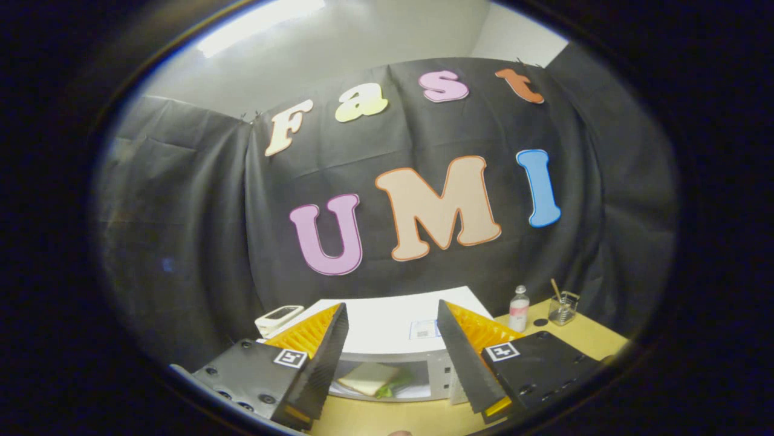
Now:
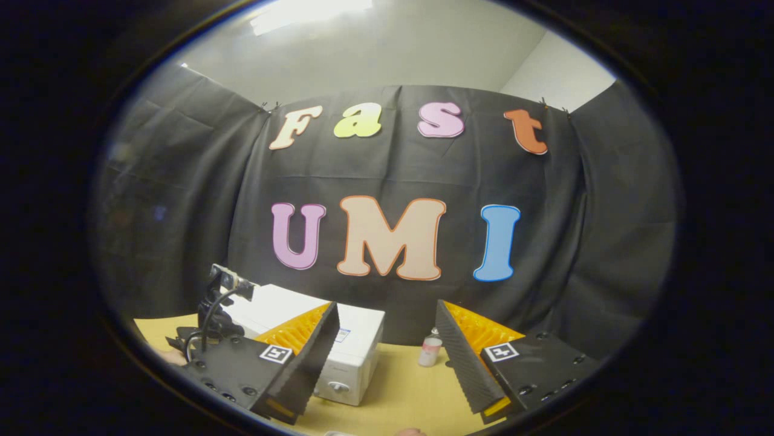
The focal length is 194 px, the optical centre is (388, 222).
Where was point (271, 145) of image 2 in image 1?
[266, 152]
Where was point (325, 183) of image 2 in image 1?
[346, 170]
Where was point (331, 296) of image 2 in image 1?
[391, 291]
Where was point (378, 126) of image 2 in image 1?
[385, 101]
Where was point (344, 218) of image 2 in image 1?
[384, 199]
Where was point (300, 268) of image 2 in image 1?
[345, 272]
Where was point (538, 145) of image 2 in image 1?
[535, 95]
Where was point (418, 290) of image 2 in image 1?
[482, 254]
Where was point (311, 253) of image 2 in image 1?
[355, 250]
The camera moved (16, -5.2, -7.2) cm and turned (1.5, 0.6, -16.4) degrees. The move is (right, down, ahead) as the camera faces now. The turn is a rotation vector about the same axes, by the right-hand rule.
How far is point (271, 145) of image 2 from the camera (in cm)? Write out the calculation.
Match in image 1: (266, 152)
Lens distortion: too large to triangulate
Estimated depth ≈ 81.9 cm
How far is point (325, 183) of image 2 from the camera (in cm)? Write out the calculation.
Match in image 1: (346, 170)
Lens distortion: too large to triangulate
Estimated depth ≈ 71.9 cm
